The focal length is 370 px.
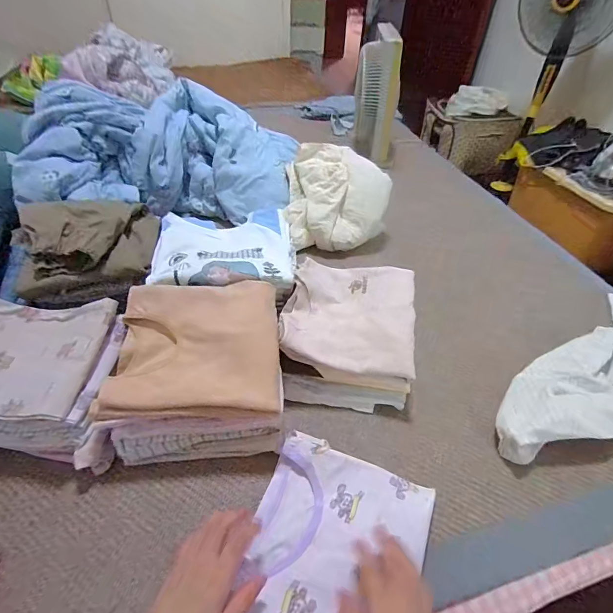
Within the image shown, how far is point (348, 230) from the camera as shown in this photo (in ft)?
2.979

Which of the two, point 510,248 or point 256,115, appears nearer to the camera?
point 510,248

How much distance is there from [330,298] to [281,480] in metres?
0.323

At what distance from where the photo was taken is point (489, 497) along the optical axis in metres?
0.509

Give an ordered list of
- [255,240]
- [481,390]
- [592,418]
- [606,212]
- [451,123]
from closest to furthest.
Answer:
[592,418], [481,390], [255,240], [606,212], [451,123]

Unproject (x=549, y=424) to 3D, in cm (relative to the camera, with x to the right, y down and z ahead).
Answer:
(35.7, 17.3, 53.4)

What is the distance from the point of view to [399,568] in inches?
14.72

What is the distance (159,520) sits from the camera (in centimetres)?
48.2

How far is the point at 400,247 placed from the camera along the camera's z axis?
3.393ft

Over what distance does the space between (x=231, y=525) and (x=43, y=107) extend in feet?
3.495

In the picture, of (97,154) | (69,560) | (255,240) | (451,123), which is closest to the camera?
(69,560)

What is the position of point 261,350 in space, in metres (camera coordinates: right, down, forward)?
(-0.068, 0.067, 0.568)

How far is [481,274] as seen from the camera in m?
1.002

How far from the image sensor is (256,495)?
0.510 m

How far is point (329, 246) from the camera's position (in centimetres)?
90.9

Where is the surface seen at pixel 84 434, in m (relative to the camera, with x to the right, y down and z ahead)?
(-0.296, 0.172, 0.506)

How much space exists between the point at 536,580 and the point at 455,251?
2.564ft

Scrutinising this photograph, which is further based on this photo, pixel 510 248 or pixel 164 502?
pixel 510 248

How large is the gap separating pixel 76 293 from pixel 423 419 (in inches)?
25.69

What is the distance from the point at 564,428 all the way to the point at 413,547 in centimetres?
29.5

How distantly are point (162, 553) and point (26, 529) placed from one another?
0.175m

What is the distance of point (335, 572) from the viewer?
42.0cm

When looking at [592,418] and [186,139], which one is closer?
[592,418]
